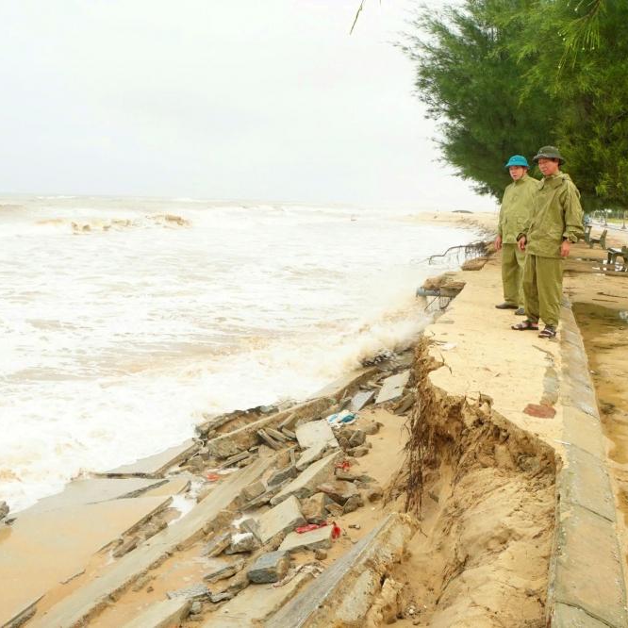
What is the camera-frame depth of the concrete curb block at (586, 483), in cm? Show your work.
Edges: (568, 445), (615, 521)
Real span across the view ≈ 43.8 cm
Span in pixels = √((615 − 568)² + (521 − 445)²) = 89 px
Focal length ≈ 580 px
Distance from the camera = focal length × real span / span in pixels = 580 × 43.8 / 89 = 285.4 cm
